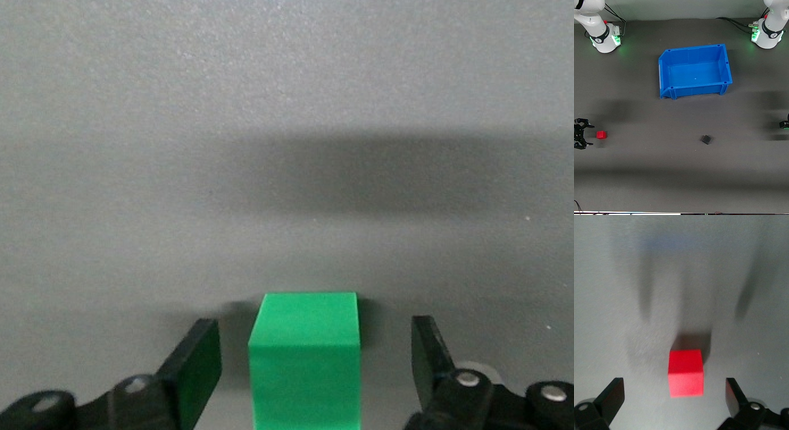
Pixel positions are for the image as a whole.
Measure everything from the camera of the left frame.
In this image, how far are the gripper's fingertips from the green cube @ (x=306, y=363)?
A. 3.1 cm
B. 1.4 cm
A
